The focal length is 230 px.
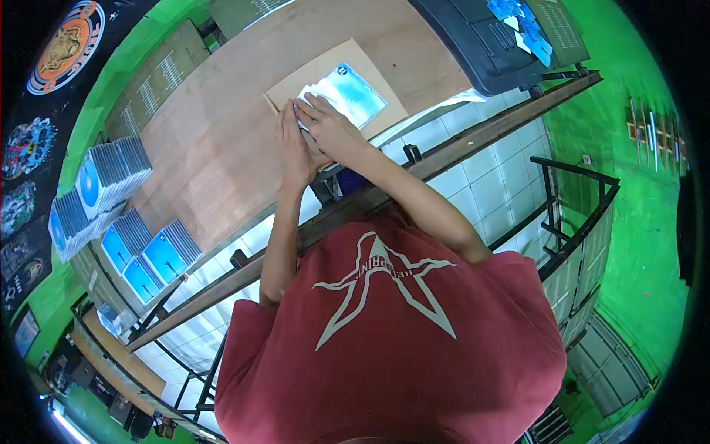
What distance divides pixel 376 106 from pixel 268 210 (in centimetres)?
32.8

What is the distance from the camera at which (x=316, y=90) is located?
366 mm

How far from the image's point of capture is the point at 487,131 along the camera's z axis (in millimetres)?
458

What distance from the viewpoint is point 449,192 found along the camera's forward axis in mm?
1445

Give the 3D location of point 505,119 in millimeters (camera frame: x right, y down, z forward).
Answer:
(416, -286, 442)

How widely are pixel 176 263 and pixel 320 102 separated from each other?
51.3 cm

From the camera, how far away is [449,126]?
1185mm

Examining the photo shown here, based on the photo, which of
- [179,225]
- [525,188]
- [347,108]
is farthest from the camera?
[525,188]

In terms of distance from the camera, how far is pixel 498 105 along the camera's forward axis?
1.150 m

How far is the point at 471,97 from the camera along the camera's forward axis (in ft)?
1.448

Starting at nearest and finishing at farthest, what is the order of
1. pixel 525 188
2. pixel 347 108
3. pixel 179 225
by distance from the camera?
pixel 347 108
pixel 179 225
pixel 525 188

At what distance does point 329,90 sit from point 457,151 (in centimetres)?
32.4

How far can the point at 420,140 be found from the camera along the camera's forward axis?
120.4 cm

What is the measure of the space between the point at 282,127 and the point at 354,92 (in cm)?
14.9

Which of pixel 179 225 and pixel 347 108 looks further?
pixel 179 225

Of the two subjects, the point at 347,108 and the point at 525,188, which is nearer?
the point at 347,108

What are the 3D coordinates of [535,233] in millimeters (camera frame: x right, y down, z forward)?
(1775, 54, 1596)

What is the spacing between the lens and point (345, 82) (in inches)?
14.36

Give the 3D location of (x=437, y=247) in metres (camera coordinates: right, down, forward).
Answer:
(0.140, 0.030, 0.333)

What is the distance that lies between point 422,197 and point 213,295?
622 mm

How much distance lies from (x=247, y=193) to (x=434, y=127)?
1135mm

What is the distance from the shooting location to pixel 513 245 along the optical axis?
153.3 centimetres
